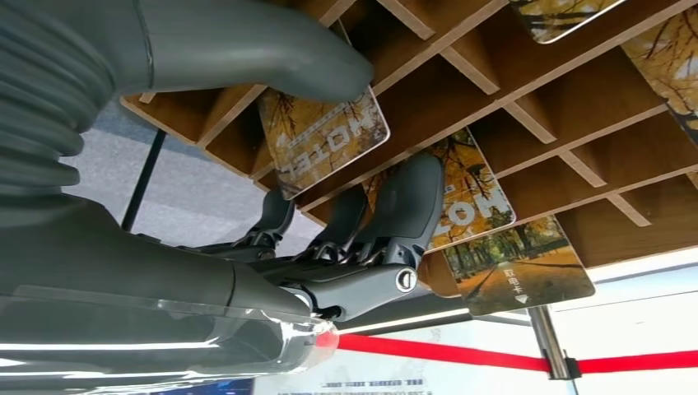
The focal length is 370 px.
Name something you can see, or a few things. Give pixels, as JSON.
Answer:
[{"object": "card", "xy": [324, 137]}]

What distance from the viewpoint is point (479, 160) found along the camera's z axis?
152mm

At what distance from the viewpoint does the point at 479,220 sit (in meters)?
0.14
